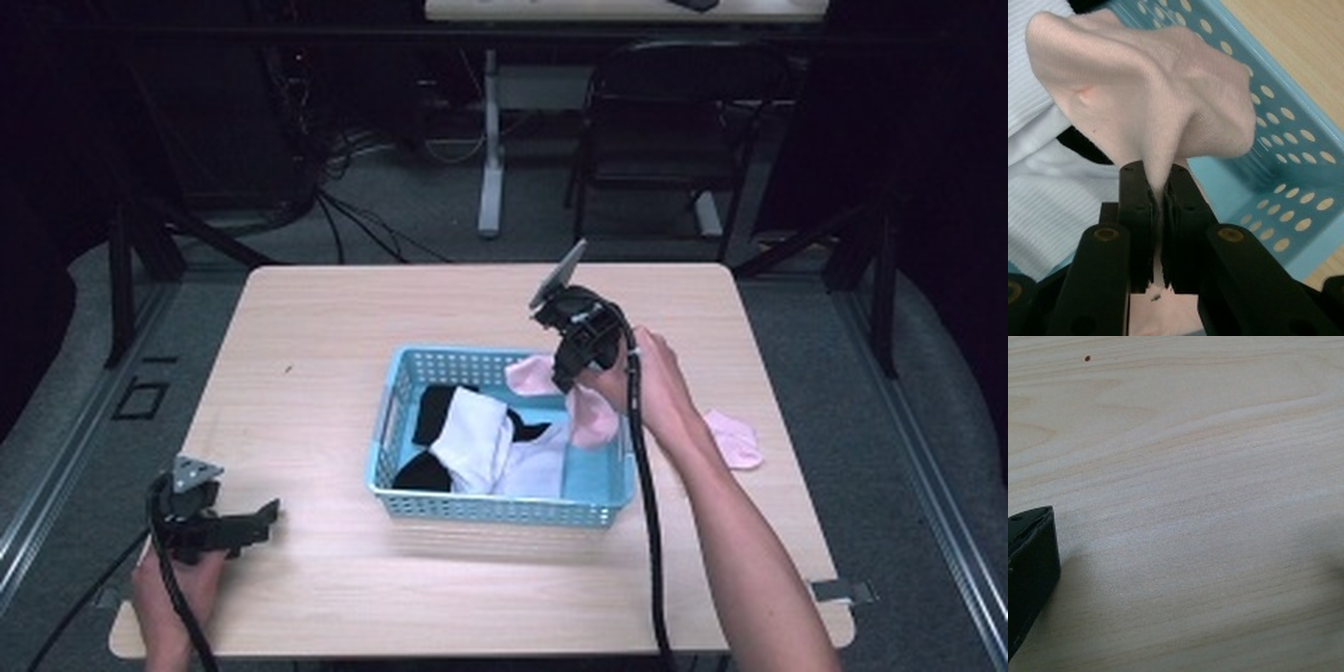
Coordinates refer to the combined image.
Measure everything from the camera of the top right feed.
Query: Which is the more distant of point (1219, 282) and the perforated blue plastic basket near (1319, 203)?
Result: perforated blue plastic basket near (1319, 203)
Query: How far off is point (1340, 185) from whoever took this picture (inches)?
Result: 6.7
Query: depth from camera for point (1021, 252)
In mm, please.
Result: 205
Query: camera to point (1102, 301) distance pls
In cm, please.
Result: 5.0
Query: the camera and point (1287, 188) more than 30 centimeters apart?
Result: No
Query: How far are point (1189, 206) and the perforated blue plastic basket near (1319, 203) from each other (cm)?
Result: 11.5
